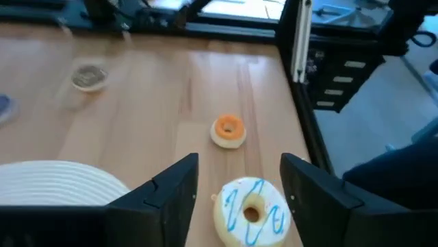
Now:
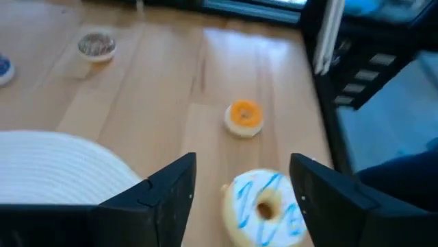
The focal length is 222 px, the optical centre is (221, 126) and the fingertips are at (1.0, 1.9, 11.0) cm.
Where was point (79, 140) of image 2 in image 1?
[79, 165]
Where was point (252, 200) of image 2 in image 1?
[239, 205]
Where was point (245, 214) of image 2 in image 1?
[233, 218]
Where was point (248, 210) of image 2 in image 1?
[235, 215]
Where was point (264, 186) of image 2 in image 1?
[249, 192]
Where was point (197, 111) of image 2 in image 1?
[186, 129]
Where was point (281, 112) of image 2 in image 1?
[263, 122]
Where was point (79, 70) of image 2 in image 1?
[74, 100]
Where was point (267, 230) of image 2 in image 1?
[253, 231]
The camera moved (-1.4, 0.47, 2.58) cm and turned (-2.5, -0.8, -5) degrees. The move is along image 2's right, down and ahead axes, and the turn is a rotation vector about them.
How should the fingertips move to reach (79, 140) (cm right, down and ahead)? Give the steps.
Same point in image 1: (79, 165)
Lens distortion: small
Corrected for the turn = (79, 165) rotated by (2.5, 0.8, 5) degrees = (82, 143)
Parallax in x = 82 - 79 = 3 px, too small to triangulate
Depth ≈ 22.9 cm
Right of the camera = (x - centre x) × depth / focal length = (79 - 221) × 22.9 / 222 = -14.6 cm
Down from the camera = (y - centre y) × depth / focal length = (140 - 126) × 22.9 / 222 = 1.4 cm
From the fingertips = (right, down, depth) - fingertips = (-14.6, 1.4, 22.9) - (1.0, 1.9, 11.0) = (-15.6, -0.5, 11.9) cm
Would the fingertips close on that exact spot? no
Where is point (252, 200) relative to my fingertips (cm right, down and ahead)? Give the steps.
Same point in image 1: (239, 205)
Lens distortion: small
Corrected for the turn = (239, 205) rotated by (2.5, 0.8, 5) degrees = (235, 196)
Parallax in x = 235 - 252 = -17 px
Pixels from centre = 235 - 221 = 14 px
Depth = (focal length × move right - pixels from centre × move ahead) / parallax = (222 × (-1.4) - 14 × 2.58) / (-17) = (-310.8 - 36.12) / (-17) = -346.92 / (-17) = 20.4 cm
Right of the camera = (x - centre x) × depth / focal length = (252 - 221) × 20.4 / 222 = 2.8 cm
Down from the camera = (y - centre y) × depth / focal length = (200 - 126) × 20.4 / 222 = 6.8 cm
From the fingertips = (right, down, depth) - fingertips = (2.8, 6.8, 20.4) - (1.0, 1.9, 11.0) = (1.8, 4.9, 9.4) cm
Would the fingertips close on that exact spot? no
